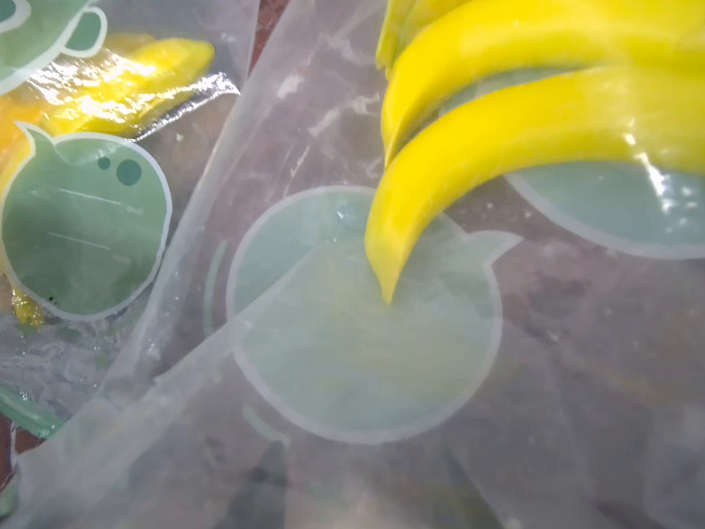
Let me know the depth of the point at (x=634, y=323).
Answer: approx. 4.8 inches
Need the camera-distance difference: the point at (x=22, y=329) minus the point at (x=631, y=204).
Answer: approx. 3.3 inches
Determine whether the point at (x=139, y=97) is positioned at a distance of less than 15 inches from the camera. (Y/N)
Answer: Y
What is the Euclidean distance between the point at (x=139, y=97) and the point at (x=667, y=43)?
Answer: approx. 9.8 inches
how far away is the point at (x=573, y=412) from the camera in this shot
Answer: approx. 4.8 inches
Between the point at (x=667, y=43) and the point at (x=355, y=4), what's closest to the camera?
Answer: the point at (x=667, y=43)
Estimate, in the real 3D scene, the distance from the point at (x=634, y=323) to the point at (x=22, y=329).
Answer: approx. 12.6 inches
